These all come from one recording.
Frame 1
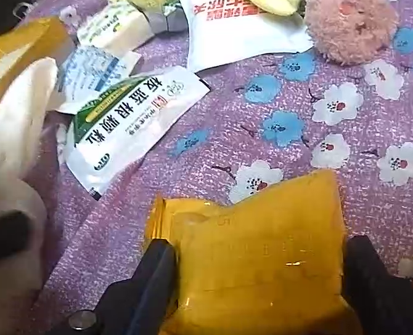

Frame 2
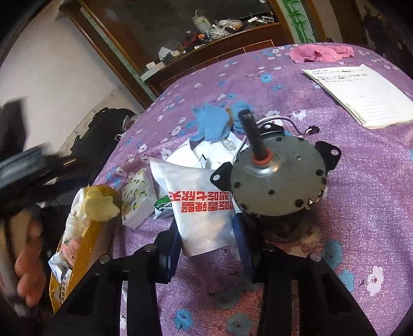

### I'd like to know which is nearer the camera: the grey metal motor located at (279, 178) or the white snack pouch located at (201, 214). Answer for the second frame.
The grey metal motor

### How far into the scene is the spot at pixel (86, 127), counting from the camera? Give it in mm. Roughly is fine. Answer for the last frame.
About 1100 millimeters

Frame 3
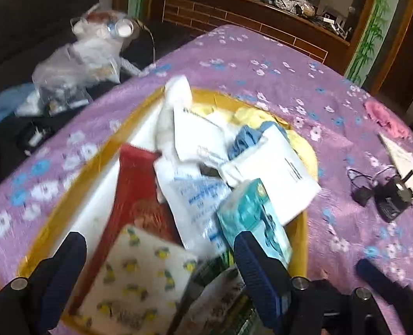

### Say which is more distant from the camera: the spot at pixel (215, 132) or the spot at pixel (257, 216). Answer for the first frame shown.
The spot at pixel (215, 132)

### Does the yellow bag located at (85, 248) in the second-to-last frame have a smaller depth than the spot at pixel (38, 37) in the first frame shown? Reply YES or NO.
YES

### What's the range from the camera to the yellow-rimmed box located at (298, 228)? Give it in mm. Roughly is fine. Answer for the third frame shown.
About 196 millimeters

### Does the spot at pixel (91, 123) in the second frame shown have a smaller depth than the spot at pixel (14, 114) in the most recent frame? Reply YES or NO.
NO

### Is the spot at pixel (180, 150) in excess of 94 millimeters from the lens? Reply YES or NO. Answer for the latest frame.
YES

